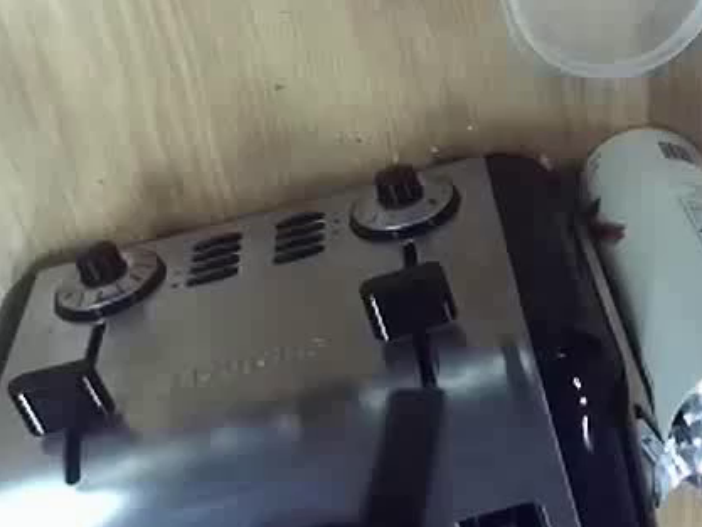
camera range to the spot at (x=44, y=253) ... 0.642 metres
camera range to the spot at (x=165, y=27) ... 0.581 metres
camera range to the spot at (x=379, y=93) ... 0.598 metres
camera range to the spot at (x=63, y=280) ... 0.579 metres
